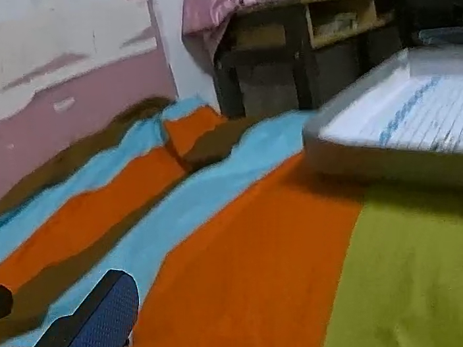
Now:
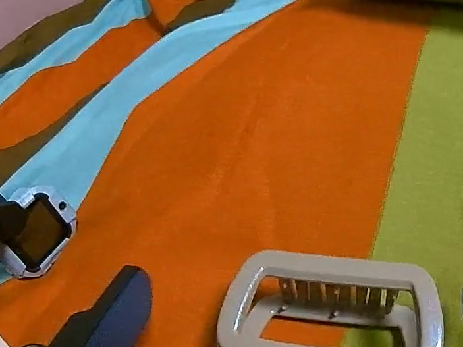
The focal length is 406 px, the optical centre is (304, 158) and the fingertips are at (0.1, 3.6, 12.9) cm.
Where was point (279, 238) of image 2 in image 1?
out of view
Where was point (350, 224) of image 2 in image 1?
[306, 340]
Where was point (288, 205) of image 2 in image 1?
[270, 328]
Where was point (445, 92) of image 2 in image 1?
[369, 253]
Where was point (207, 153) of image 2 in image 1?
[217, 297]
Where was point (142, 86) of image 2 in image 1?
[172, 230]
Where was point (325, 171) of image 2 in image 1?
[289, 309]
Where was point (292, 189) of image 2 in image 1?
[270, 320]
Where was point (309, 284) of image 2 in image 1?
out of view
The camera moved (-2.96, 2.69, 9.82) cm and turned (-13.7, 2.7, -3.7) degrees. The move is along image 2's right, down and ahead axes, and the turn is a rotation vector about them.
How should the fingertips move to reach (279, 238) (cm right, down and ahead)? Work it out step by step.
Match in image 1: out of view, so can't triangulate
Depth by eye: about 13.7 cm
Right of the camera = (x - centre x) * depth / focal length = (279 - 304) * 13.7 / 406 = -0.8 cm
Down from the camera = (y - centre y) * depth / focal length = (238 - 158) * 13.7 / 406 = 2.7 cm
From the fingertips = (right, down, depth) - fingertips = (-0.8, 2.7, 13.7) - (0.1, 3.6, 12.9) = (-0.9, -0.9, 0.8) cm
Would closing now pinch that exact spot? maybe
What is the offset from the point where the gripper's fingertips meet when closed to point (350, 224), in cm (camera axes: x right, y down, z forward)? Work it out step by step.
Match in image 1: (306, 340)
Lens distortion: significant, but it mostly cancels in the depth
Without the rotation = (306, 340) rotated by (13.7, -2.7, 3.7) degrees = (279, 232)
Shift in x = 279 - 350 = -71 px
Pixels from centre = 279 - 304 = -25 px
Depth = (focal length * move right - pixels from centre * move ahead) / shift = (406 * (-2.96) - (-25) * 9.82) / (-71) = (-1201.76 - (-245.5)) / (-71) = -956.26 / (-71) = 13.5 cm
Right of the camera = (x - centre x) * depth / focal length = (350 - 304) * 13.5 / 406 = 1.5 cm
Down from the camera = (y - centre y) * depth / focal length = (224 - 158) * 13.5 / 406 = 2.2 cm
From the fingertips = (right, down, depth) - fingertips = (1.5, 2.2, 13.5) - (0.1, 3.6, 12.9) = (1.4, -1.4, 0.6) cm
Would closing now pinch that exact spot? maybe
